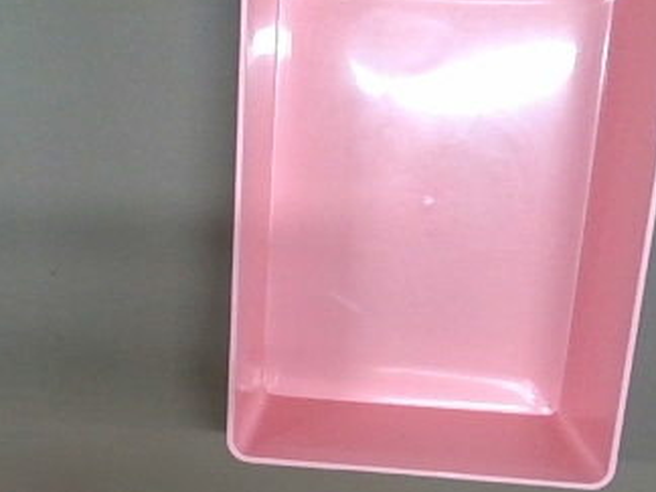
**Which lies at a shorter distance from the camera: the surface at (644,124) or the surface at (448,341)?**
The surface at (644,124)

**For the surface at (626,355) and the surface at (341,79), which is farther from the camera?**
The surface at (341,79)

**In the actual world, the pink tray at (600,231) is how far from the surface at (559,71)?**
About 109 millimeters

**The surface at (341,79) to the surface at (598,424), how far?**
About 284 millimeters

